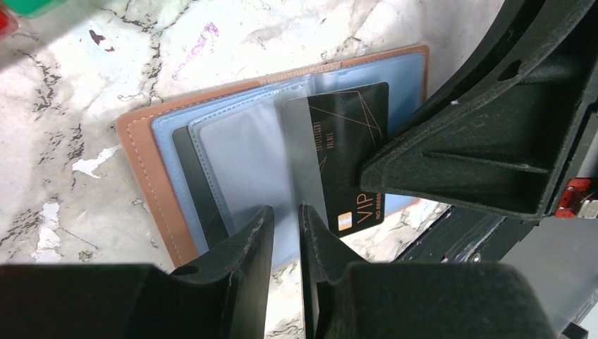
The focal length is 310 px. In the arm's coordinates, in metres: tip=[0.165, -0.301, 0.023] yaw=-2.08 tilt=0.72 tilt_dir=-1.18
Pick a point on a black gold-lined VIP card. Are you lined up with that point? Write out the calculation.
Black gold-lined VIP card: at (350, 111)
Where the gripper would land if lowered straight down: (282, 207)
Gap right in the image: about 0.035 m
Gap up in the image: about 0.046 m
Image right, in the arm's axes = (cos(yaw), sin(yaw)) = (cos(-2.08), sin(-2.08)) = (-0.487, -0.873)
Image up, in the arm's axes = (-sin(yaw), cos(yaw)) = (0.873, -0.487)
Move = gap right * image right + gap up * image up = 0.035 * (-0.487, -0.873) + 0.046 * (0.873, -0.487) = (0.023, -0.053) m
Target = tip + move = (0.165, -0.301) + (0.023, -0.053) = (0.188, -0.354) m
Distance to move = sqrt(0.023^2 + (-0.053)^2) = 0.058 m
Lined up (within 0.02 m)? 0.058 >= 0.02, so no
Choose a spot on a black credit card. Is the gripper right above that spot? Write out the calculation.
Black credit card: at (206, 207)
Where the gripper would land if lowered straight down: (282, 207)
Gap right in the image: about -0.037 m
Gap up in the image: about 0.008 m
Image right, in the arm's axes = (cos(yaw), sin(yaw)) = (cos(-2.08), sin(-2.08)) = (-0.487, -0.873)
Image up, in the arm's axes = (-sin(yaw), cos(yaw)) = (0.873, -0.487)
Move = gap right * image right + gap up * image up = -0.037 * (-0.487, -0.873) + 0.008 * (0.873, -0.487) = (0.025, 0.028) m
Target = tip + move = (0.165, -0.301) + (0.025, 0.028) = (0.190, -0.273) m
Distance to move = sqrt(0.025^2 + 0.028^2) = 0.038 m
Lined up (within 0.02 m)? 0.038 >= 0.02, so no
